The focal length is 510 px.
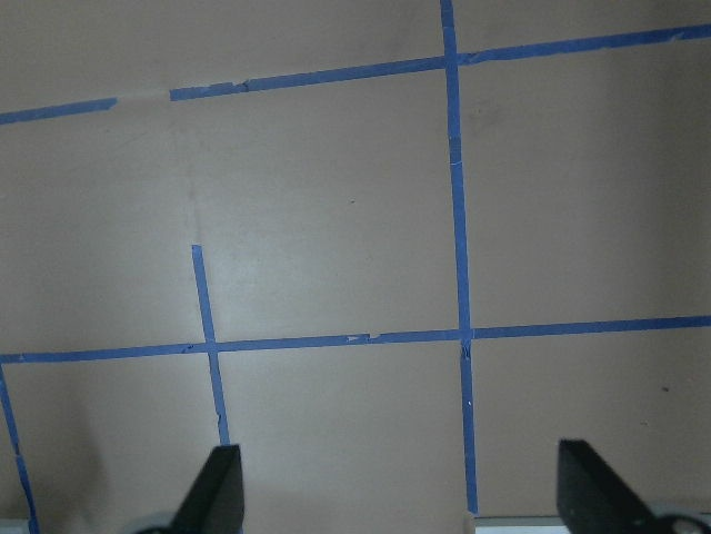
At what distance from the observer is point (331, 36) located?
0.438 metres

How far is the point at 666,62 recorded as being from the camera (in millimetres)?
413

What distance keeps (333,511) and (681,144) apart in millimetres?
472

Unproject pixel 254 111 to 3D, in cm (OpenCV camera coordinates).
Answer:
(-9.5, -13.5, 45.8)

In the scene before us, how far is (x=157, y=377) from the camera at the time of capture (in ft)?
1.709

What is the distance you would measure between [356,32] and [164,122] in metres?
0.190

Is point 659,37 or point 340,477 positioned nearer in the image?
point 659,37

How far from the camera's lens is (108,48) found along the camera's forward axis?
0.461 meters

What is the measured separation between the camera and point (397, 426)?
0.503 m

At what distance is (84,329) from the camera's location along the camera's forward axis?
51.9cm

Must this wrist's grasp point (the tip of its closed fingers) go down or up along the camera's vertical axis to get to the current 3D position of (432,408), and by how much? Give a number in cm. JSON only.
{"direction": "down", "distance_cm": 8.0}

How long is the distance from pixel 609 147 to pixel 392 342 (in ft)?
0.833

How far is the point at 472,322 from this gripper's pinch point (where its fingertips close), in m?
0.327

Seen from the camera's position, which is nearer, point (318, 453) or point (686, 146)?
point (686, 146)

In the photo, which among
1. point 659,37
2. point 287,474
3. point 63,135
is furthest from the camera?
point 287,474

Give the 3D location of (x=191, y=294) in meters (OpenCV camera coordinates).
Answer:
(-0.165, 0.030, 0.499)

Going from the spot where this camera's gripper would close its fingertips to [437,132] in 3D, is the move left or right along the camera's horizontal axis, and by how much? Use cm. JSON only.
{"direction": "right", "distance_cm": 5.4}

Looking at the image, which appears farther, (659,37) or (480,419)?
(480,419)

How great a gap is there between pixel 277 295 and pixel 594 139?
1.027 ft

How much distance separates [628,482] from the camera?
48.8 cm

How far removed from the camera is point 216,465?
0.132 metres

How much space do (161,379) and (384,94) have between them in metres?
0.354

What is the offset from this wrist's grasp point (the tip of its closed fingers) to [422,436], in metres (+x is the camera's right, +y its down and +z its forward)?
(0.049, 0.109, 0.342)

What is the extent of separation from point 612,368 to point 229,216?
1.244 feet

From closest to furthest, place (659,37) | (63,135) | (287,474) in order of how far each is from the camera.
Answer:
1. (659,37)
2. (63,135)
3. (287,474)

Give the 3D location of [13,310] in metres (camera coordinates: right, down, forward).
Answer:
(-0.357, 0.048, 0.524)

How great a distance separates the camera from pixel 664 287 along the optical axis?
44.9 centimetres
